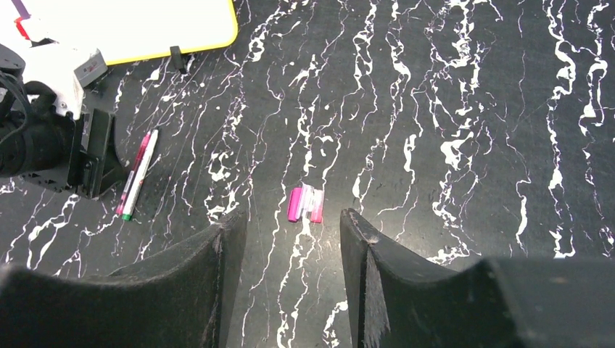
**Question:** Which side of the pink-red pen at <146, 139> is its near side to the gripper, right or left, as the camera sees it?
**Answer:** right

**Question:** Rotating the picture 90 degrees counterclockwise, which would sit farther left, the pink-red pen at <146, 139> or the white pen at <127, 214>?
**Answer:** the pink-red pen

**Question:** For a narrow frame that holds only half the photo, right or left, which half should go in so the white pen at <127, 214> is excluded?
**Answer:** right

